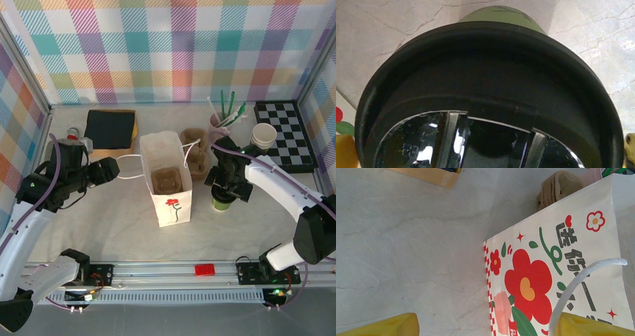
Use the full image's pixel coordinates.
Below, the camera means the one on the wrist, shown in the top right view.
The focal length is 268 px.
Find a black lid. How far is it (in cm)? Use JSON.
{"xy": [487, 87], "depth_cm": 6.7}
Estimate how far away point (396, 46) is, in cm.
19.8
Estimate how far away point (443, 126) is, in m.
0.069
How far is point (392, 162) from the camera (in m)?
0.079
